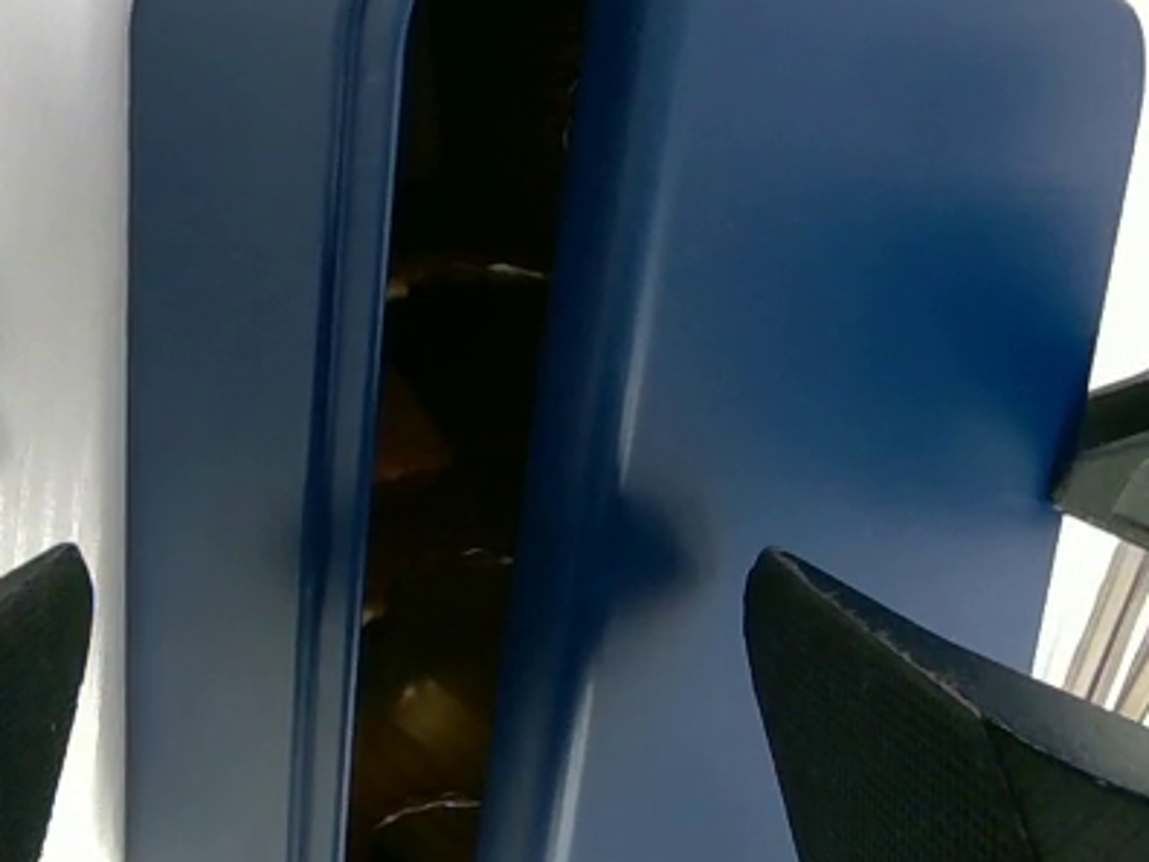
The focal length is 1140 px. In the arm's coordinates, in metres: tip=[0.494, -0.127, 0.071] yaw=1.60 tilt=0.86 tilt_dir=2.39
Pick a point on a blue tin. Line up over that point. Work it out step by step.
Blue tin: pixel (221, 462)
Spot straight below the gripper: (219, 474)
Error right in the picture ≈ -0.017 m
Error up in the picture ≈ 0.013 m
Picture right, in the arm's axes = (cos(yaw), sin(yaw)) = (cos(1.60), sin(1.60)) = (-0.029, 1.000)
Picture up, in the arm's axes = (-sin(yaw), cos(yaw)) = (-1.000, -0.029)
Move = error right × picture right + error up × picture up = -0.017 × (-0.029, 1.000) + 0.013 × (-1.000, -0.029) = (-0.013, -0.017) m
Target = tip + move = (0.494, -0.127) + (-0.013, -0.017) = (0.481, -0.144) m
Length of the move = √((-0.013)² + (-0.017)²) = 0.021 m
Lined up to begin with (within 0.02 m)? 0.021 ≥ 0.02, so no
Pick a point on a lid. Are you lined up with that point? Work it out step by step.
Lid: pixel (816, 401)
Spot straight below the gripper: (219, 474)
Error right in the picture ≈ 0.060 m
Error up in the picture ≈ 0.017 m
Picture right, in the arm's axes = (cos(yaw), sin(yaw)) = (cos(1.60), sin(1.60)) = (-0.029, 1.000)
Picture up, in the arm's axes = (-sin(yaw), cos(yaw)) = (-1.000, -0.029)
Move = error right × picture right + error up × picture up = 0.060 × (-0.029, 1.000) + 0.017 × (-1.000, -0.029) = (-0.019, 0.060) m
Target = tip + move = (0.494, -0.127) + (-0.019, 0.060) = (0.475, -0.067) m
Length of the move = √((-0.019)² + 0.060²) = 0.063 m
Lined up (within 0.02 m)? 0.063 ≥ 0.02, so no
